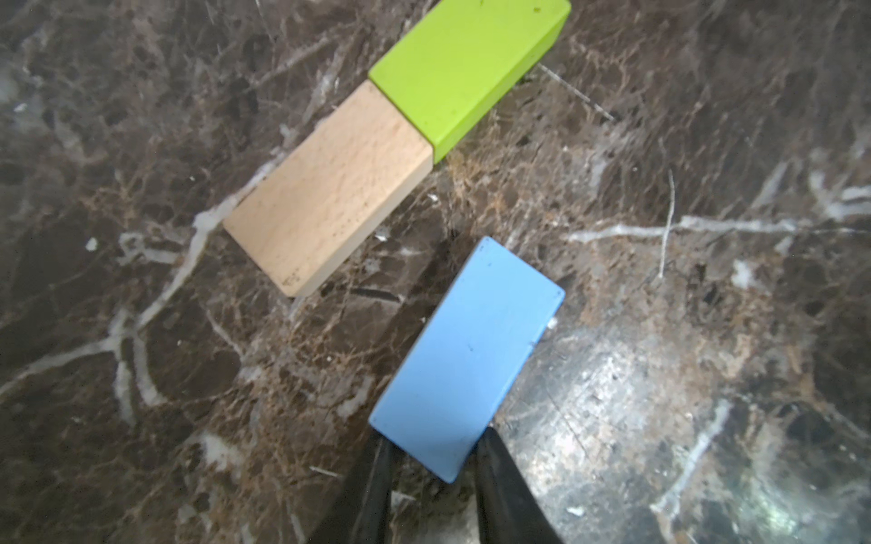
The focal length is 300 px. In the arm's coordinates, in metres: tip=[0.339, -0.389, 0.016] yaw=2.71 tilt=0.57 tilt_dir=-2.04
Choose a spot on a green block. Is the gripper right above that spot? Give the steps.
Green block: at (466, 66)
Going straight down, the gripper lands at: (431, 443)
Gap right in the image ~ 0.011 m
Gap up in the image ~ 0.107 m
Image right, in the arm's axes = (cos(yaw), sin(yaw)) = (cos(2.71), sin(2.71)) = (-0.908, 0.418)
Image up, in the arm's axes = (-sin(yaw), cos(yaw)) = (-0.418, -0.908)
Move = gap right * image right + gap up * image up = 0.011 * (-0.908, 0.418) + 0.107 * (-0.418, -0.908) = (-0.055, -0.093) m
Target = tip + move = (0.339, -0.389) + (-0.055, -0.093) = (0.284, -0.482) m
Length of the move = sqrt((-0.055)**2 + (-0.093)**2) = 0.108 m
Lined up (within 0.02 m)? 0.108 >= 0.02, so no
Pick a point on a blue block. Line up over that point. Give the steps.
Blue block: at (466, 358)
Going straight down, the gripper lands at: (431, 443)
Gap right in the image ~ 0.010 m
Gap up in the image ~ 0.027 m
Image right, in the arm's axes = (cos(yaw), sin(yaw)) = (cos(2.71), sin(2.71)) = (-0.908, 0.418)
Image up, in the arm's axes = (-sin(yaw), cos(yaw)) = (-0.418, -0.908)
Move = gap right * image right + gap up * image up = 0.010 * (-0.908, 0.418) + 0.027 * (-0.418, -0.908) = (-0.020, -0.020) m
Target = tip + move = (0.339, -0.389) + (-0.020, -0.020) = (0.319, -0.409) m
Length of the move = sqrt((-0.020)**2 + (-0.020)**2) = 0.028 m
Lined up before moving (within 0.02 m)? 0.028 >= 0.02, so no
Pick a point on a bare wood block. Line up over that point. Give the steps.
Bare wood block: at (330, 193)
Going straight down, the gripper lands at: (431, 443)
Gap right in the image ~ -0.029 m
Gap up in the image ~ 0.071 m
Image right, in the arm's axes = (cos(yaw), sin(yaw)) = (cos(2.71), sin(2.71)) = (-0.908, 0.418)
Image up, in the arm's axes = (-sin(yaw), cos(yaw)) = (-0.418, -0.908)
Move = gap right * image right + gap up * image up = -0.029 * (-0.908, 0.418) + 0.071 * (-0.418, -0.908) = (-0.003, -0.077) m
Target = tip + move = (0.339, -0.389) + (-0.003, -0.077) = (0.336, -0.466) m
Length of the move = sqrt((-0.003)**2 + (-0.077)**2) = 0.077 m
Lined up before moving (within 0.02 m)? 0.077 >= 0.02, so no
